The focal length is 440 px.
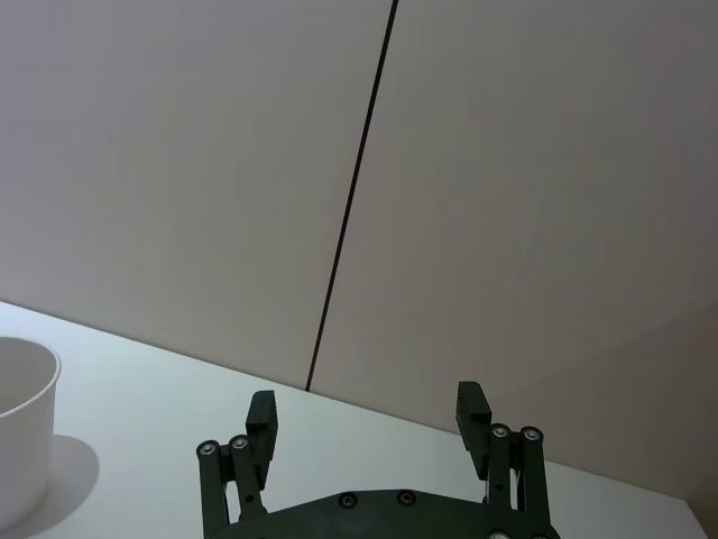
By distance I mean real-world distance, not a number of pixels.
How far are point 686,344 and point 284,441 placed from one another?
0.383m

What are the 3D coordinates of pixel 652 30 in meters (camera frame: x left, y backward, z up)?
(-0.208, -0.308, 0.168)

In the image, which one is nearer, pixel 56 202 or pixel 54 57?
pixel 54 57

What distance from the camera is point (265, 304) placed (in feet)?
1.505

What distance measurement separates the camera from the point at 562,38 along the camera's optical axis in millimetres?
319

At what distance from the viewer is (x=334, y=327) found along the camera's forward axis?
45.5 centimetres

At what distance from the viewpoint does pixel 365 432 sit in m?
0.465

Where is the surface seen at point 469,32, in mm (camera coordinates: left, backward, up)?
(-85, -329, 178)

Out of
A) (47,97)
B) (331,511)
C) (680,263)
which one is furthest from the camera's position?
(47,97)

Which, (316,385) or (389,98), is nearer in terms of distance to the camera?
(389,98)

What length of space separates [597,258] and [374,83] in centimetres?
24.1

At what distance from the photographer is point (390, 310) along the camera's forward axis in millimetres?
437

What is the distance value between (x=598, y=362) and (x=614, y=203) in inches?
6.12

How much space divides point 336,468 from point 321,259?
0.199 m

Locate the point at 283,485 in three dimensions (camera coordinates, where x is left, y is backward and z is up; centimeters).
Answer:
(6.5, -39.1, -19.2)

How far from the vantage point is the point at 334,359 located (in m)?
0.472

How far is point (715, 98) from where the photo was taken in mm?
317

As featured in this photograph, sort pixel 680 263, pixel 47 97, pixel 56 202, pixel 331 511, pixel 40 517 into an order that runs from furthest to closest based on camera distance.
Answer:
pixel 56 202 → pixel 47 97 → pixel 680 263 → pixel 40 517 → pixel 331 511

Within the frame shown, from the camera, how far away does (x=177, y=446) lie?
1.303ft

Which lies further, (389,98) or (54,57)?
(54,57)

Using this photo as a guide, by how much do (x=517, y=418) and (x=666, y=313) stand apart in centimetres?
17.4

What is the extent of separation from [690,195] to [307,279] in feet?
1.089

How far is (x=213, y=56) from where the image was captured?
0.369 metres
